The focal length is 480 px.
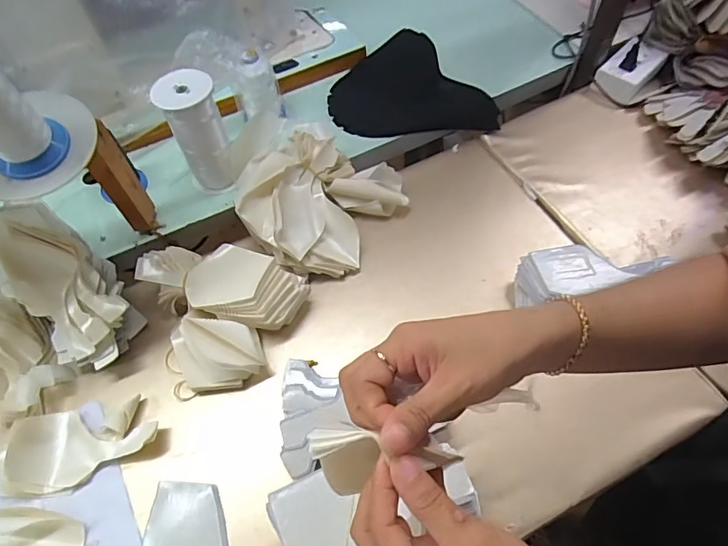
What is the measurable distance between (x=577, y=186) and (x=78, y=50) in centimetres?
76.3

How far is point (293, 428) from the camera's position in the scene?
52.8 centimetres

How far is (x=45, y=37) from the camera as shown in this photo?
0.682 meters

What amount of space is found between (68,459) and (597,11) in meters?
0.989

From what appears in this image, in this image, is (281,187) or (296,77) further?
(296,77)

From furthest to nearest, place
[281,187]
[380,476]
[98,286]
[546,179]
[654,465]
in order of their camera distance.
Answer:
[546,179] → [281,187] → [98,286] → [654,465] → [380,476]

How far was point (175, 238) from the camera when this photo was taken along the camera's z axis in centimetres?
70.7

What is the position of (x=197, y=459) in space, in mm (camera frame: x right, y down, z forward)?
(-198, 221, 547)

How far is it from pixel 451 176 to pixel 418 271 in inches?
7.56

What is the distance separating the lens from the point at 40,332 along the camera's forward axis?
2.068 feet

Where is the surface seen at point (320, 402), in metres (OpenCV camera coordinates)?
(-0.052, 0.153, 0.554)

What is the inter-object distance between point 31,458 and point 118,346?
155 millimetres

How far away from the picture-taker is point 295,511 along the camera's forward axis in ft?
1.402

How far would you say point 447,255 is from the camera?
0.699m

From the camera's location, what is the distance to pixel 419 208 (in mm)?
747

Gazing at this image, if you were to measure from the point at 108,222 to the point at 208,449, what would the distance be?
0.444m

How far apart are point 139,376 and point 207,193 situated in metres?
0.293

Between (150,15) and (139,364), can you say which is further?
(150,15)

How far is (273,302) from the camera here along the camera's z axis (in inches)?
23.38

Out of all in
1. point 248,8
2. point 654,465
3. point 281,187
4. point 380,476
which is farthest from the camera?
point 248,8

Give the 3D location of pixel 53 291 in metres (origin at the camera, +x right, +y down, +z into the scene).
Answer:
(-0.389, 0.024, 0.590)

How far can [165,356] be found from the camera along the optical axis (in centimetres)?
62.1

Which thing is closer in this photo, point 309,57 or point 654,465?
point 654,465
